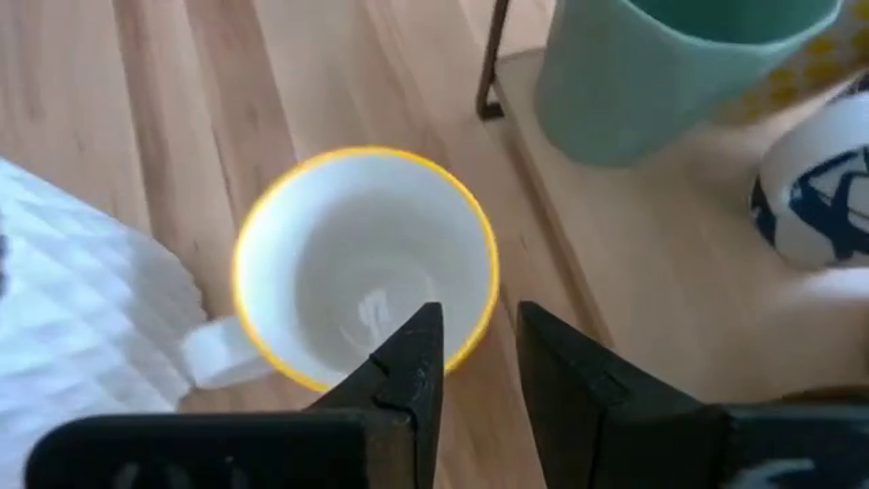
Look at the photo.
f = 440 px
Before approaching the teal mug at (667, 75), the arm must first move 64mm right and 57mm up.
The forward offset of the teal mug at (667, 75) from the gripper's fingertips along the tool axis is 62mm.
